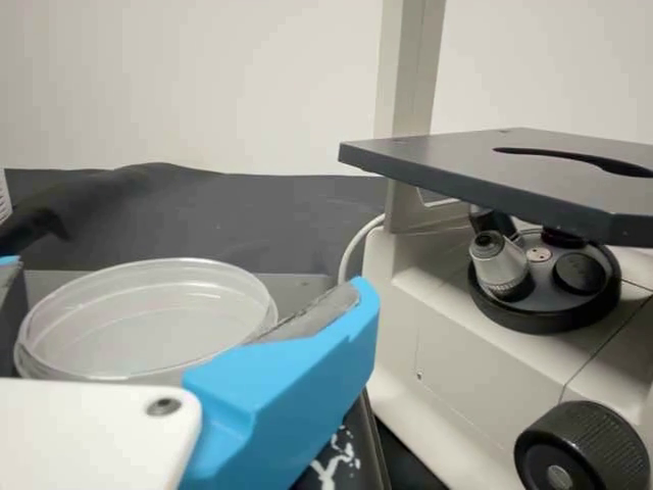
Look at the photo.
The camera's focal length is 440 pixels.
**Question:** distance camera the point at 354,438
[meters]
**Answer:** Roughly 0.148m.

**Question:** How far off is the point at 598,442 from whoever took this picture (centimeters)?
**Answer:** Maybe 18.7cm.

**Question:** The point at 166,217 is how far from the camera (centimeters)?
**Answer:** 75.1cm from the camera.

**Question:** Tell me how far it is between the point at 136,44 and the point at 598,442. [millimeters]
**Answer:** About 1193mm apart.

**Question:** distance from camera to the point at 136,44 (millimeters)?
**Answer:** About 1073mm from the camera.

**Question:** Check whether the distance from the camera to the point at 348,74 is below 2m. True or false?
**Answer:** true

